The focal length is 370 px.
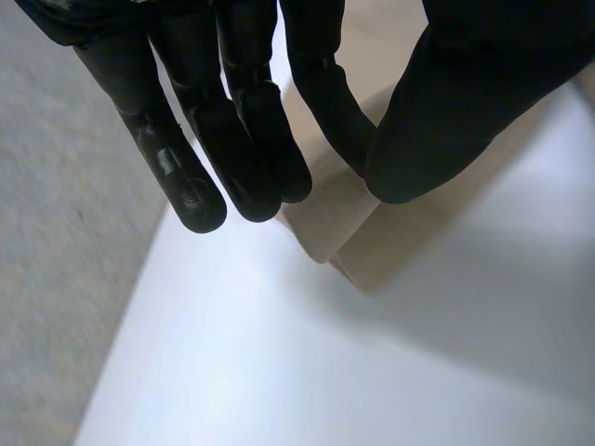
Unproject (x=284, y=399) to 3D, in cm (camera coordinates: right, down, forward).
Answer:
(-0.8, 10.0, 21.1)

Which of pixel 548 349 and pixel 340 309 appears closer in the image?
pixel 548 349

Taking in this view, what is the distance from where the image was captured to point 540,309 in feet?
0.43

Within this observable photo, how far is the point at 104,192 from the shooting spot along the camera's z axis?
0.49m

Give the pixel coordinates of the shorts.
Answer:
(339, 217)

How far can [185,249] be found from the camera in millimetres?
419

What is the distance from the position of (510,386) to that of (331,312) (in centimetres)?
9.7

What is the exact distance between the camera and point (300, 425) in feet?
0.64

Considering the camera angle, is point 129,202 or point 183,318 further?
point 129,202

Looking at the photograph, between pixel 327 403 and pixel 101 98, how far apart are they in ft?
1.58

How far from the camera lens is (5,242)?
433mm

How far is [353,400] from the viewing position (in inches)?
6.91

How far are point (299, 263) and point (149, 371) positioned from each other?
238 millimetres

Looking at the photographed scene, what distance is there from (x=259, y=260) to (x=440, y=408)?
0.561 feet

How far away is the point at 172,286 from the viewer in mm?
409

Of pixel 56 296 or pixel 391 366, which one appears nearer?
pixel 391 366

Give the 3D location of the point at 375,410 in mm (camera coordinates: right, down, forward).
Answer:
(35, 84, 165)

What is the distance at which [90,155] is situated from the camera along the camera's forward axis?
18.87 inches
